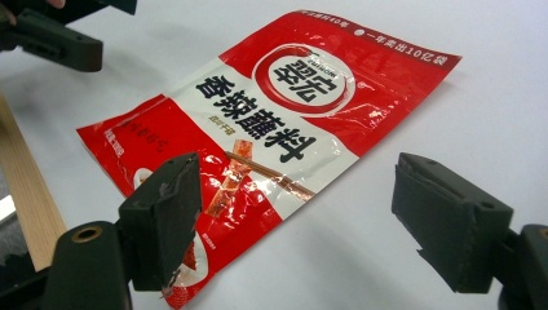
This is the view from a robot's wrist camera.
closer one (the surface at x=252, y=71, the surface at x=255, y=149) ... surface at x=255, y=149
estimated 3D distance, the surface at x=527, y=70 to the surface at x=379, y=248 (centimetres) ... 17
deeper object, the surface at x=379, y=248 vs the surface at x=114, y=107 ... surface at x=114, y=107
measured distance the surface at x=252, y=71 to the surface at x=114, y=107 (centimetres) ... 12
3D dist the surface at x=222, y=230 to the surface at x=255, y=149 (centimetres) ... 5
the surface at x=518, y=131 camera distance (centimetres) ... 17
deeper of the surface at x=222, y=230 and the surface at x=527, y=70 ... surface at x=527, y=70
